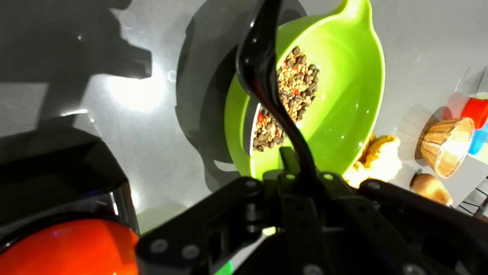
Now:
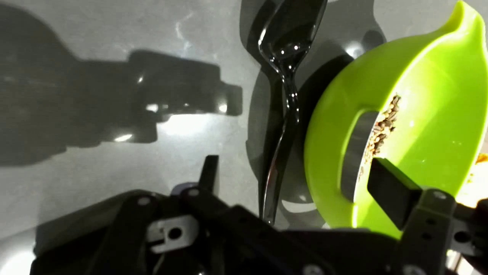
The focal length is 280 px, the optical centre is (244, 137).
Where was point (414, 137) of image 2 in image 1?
[327, 106]
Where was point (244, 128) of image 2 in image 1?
[172, 81]
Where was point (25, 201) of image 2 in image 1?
out of view
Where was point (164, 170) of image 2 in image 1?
[93, 111]
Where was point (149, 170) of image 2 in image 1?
[77, 109]
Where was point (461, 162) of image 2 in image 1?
[359, 127]
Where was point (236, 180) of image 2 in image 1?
[165, 130]
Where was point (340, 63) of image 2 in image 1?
hidden
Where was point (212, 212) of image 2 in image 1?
on the gripper
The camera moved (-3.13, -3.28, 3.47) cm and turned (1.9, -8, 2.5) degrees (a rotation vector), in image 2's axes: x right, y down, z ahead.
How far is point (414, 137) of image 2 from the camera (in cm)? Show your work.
Same point in image 1: (327, 106)
Lens distortion: small
With the camera's turn undone = (327, 106) rotated by (-1.9, 8, -2.5) degrees = (370, 109)
Disparity in x = 370 − 414 = -44 px
Pixels from centre = 370 − 244 = 126 px
Depth = (focal length × move right − pixels from centre × move ahead) / disparity = (280 × (-3.13) − 126 × 3.47) / (-44) = (-876.4 − 437.22) / (-44) = -1313.62 / (-44) = 29.9 cm
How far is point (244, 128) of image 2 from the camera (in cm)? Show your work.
Same point in image 1: (172, 81)
Lens distortion: small
With the camera's turn undone = (172, 81) rotated by (-1.9, 8, -2.5) degrees = (211, 94)
Disparity in y = 94 − 128 = -34 px
Pixels from centre = 94 − 137 = -43 px
Depth = (focal length × move down − pixels from centre × move ahead) / disparity = (280 × (-3.28) − (-43) × 3.47) / (-34) = (-918.4 − (-149.21)) / (-34) = -769.19 / (-34) = 22.6 cm
